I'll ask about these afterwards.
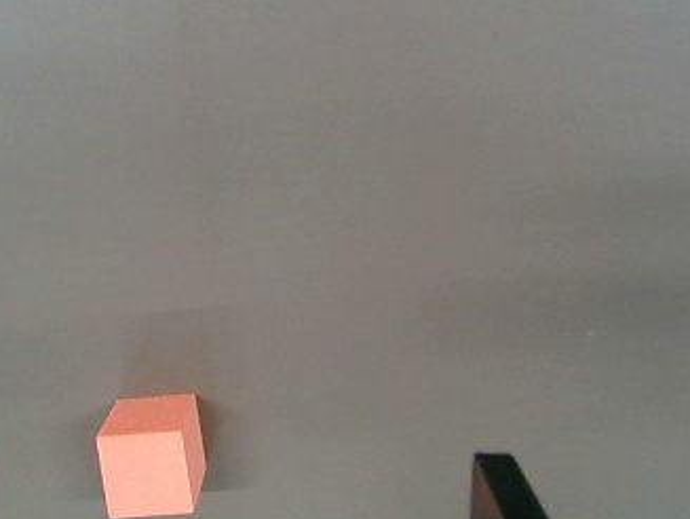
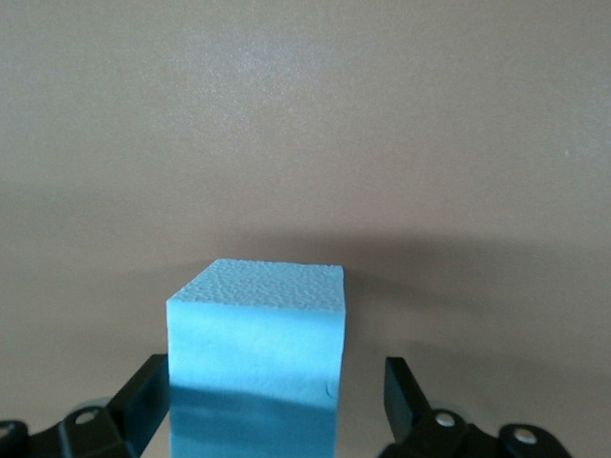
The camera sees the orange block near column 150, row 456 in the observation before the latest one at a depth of 56 cm.
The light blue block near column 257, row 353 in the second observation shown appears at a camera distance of 12 cm.
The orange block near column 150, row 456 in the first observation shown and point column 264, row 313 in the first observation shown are 13 cm apart.
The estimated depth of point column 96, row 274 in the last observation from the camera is 18 cm.
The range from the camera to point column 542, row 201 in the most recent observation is 17 cm.
